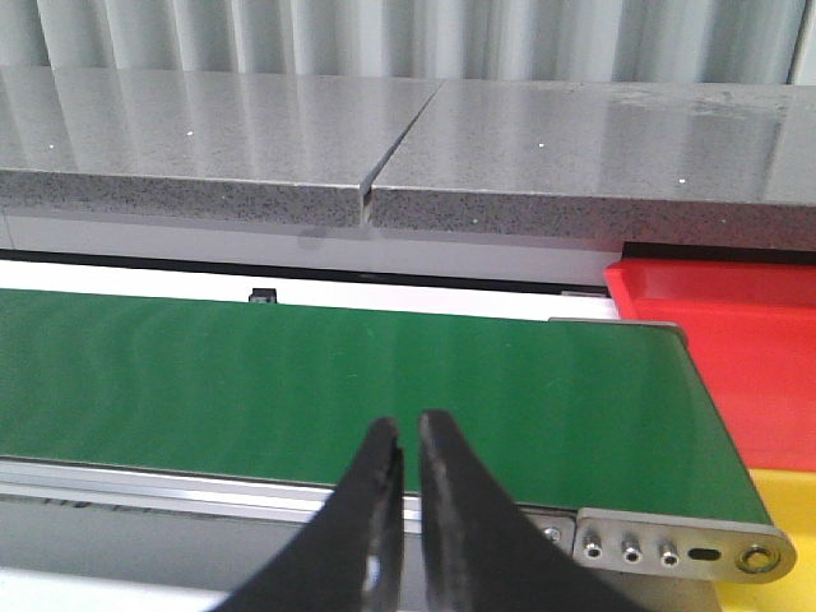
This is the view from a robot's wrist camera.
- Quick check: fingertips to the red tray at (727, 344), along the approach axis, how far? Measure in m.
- Something like 0.341 m.
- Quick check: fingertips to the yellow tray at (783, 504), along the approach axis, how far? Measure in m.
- Something like 0.167 m.
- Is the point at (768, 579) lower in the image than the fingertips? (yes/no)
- Yes.
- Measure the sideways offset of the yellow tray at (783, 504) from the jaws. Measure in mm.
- About 188 mm to the right, I think.
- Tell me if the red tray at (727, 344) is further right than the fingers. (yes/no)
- Yes.
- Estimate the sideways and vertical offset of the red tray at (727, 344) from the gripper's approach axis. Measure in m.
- It's 0.241 m to the right and 0.136 m down.
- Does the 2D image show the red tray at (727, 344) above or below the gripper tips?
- The red tray at (727, 344) appears above the gripper tips in the 2D image.
